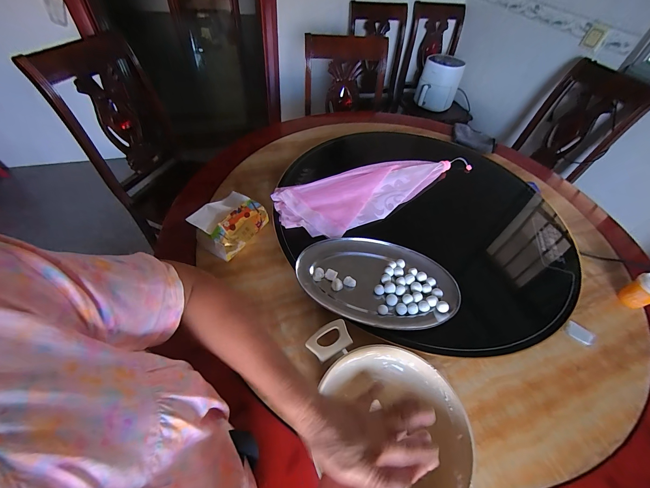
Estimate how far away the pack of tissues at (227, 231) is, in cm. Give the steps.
Edges: (201, 245), (250, 198)
Actual size ≈ 16.4 cm
Size in pixels = √((250 - 201)² + (245 - 198)²) = 68 px
Focal length ≈ 280 px
Distance = focal length · actual size / size in pixels = 280 · 16.4 / 68 = 67.5 cm
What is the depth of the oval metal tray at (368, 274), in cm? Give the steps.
Edges: (295, 263), (460, 304)
Actual size ≈ 36.0 cm
Size in pixels = √((460 - 295)² + (304 - 263)²) = 170 px
Distance = focal length · actual size / size in pixels = 280 · 36.0 / 170 = 59.3 cm
